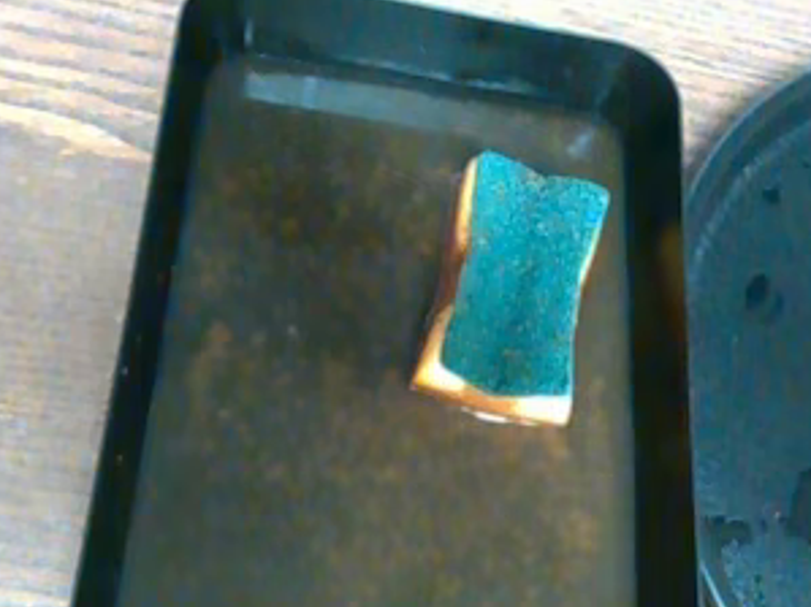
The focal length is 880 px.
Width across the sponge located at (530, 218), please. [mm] 49 mm wide.
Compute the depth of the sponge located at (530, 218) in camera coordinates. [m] Close to 0.319 m.
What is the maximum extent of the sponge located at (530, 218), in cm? Looks like 9.2 cm.
